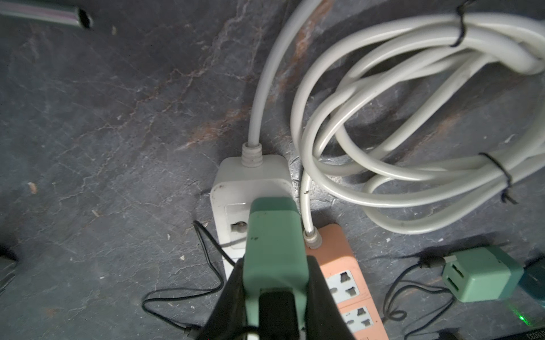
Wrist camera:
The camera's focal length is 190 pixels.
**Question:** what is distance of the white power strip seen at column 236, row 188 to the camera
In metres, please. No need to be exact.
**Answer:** 0.11 metres

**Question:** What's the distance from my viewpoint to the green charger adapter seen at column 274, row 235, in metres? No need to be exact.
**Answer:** 0.09 metres

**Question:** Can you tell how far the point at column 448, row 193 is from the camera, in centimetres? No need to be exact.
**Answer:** 11 centimetres

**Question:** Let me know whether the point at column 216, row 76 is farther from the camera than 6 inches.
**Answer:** Nope

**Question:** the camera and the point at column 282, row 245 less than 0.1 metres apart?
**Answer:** Yep

